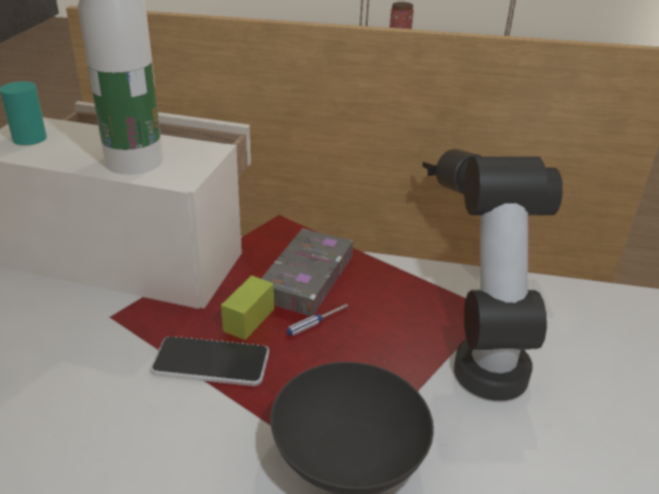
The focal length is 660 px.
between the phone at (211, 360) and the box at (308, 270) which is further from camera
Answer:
box
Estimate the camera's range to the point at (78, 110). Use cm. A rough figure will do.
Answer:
124
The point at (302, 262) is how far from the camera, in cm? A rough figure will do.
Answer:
110
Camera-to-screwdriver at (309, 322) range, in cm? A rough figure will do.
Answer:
101
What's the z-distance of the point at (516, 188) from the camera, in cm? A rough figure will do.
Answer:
85
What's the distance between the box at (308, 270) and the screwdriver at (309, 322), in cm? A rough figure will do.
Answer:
11
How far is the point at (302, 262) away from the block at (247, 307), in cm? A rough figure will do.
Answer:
16
